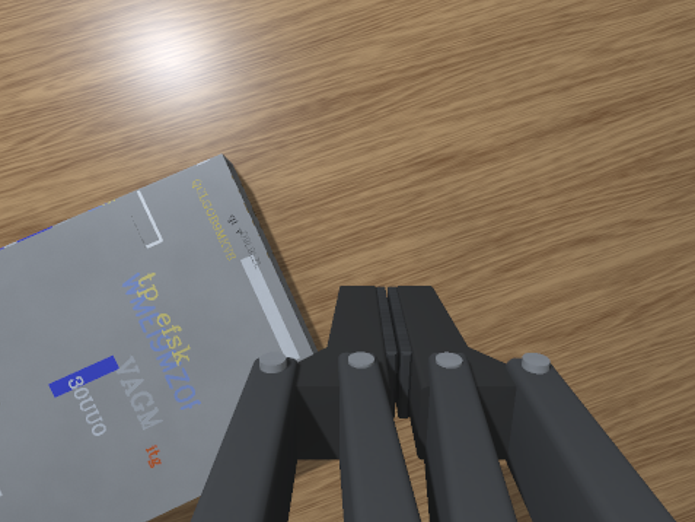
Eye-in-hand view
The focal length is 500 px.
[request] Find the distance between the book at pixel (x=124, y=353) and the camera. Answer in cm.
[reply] 26.7 cm.
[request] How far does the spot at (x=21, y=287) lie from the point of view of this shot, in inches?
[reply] 10.3 in.
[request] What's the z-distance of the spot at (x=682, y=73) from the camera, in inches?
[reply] 12.6 in.
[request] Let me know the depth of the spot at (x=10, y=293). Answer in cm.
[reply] 26.2 cm.
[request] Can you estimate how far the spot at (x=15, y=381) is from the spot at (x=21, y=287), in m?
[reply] 0.049 m.
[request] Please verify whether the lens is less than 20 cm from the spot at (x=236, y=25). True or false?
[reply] False.
